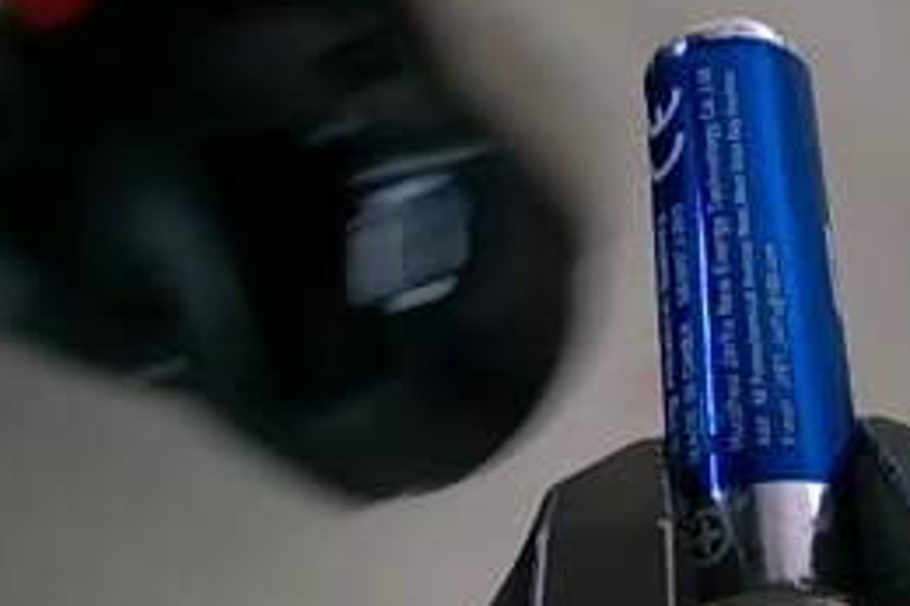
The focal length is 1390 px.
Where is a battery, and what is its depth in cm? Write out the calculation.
Pixel: (733, 313)
Endpoints: (658, 341), (840, 331)
Size in pixels = √((840 − 658)² + (341 − 331)²) = 182 px
Real size ≈ 1.4 cm
Distance from the camera = focal length × real size ÷ size in pixels = 1390 × 1.4 ÷ 182 = 10.7 cm
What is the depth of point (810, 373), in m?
0.10
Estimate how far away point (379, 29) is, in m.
0.19
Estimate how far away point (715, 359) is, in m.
0.10
